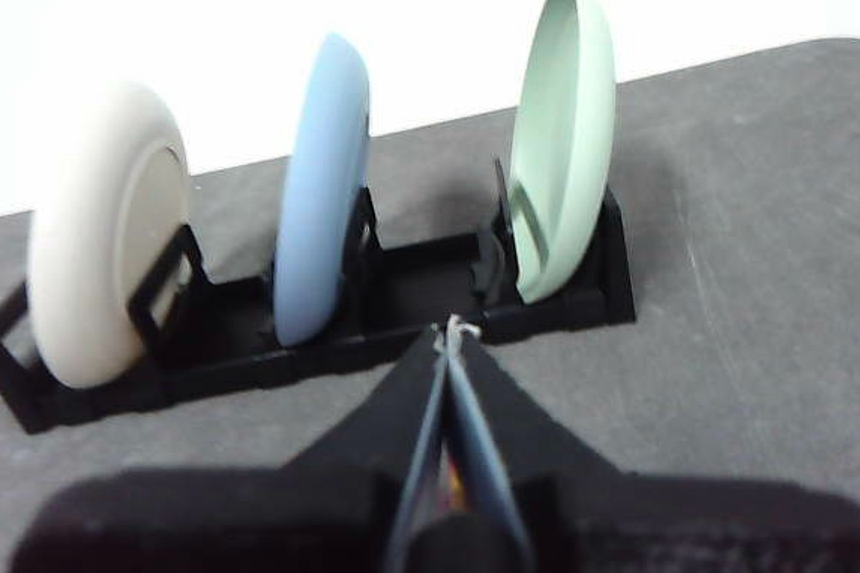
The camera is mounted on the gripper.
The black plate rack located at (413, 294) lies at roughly 48.3 cm from the camera.
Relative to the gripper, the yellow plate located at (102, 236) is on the left.
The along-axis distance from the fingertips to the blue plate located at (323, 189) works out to 21.8 cm.
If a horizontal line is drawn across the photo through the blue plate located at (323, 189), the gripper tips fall below it.
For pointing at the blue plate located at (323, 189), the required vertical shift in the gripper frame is down.
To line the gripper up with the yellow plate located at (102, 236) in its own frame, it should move 19.2 cm left and 7.5 cm down.
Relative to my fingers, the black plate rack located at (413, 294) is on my left.
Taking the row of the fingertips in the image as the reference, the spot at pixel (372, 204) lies above it.
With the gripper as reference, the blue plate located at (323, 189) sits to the left.
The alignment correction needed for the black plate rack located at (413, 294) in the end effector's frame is 2.8 cm left and 15.8 cm down.
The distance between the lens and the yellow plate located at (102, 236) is 37.3 cm.
